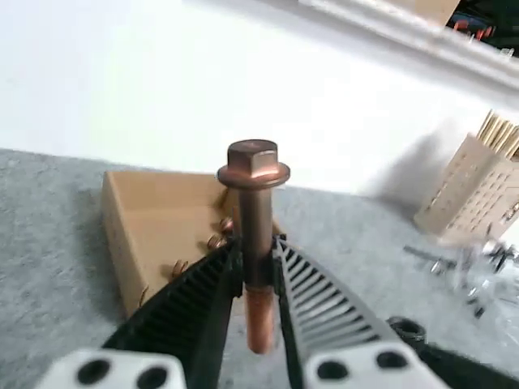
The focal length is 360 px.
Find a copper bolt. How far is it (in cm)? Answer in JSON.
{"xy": [253, 170], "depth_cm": 10.8}
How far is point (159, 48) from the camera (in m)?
0.40
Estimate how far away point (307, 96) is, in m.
0.49
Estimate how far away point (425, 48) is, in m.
0.52
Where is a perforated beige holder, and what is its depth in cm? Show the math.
Position in the image: (474, 198)
Opposite edges: (448, 243), (504, 158)
Size in pixels = sqrt((504 - 448)^2 + (243 - 158)^2) = 102 px
Actual size: about 15.8 cm
Depth = focal length * actual size / size in pixels = 360 * 15.8 / 102 = 55.8 cm
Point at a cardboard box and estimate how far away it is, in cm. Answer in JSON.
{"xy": [160, 216], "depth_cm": 40.1}
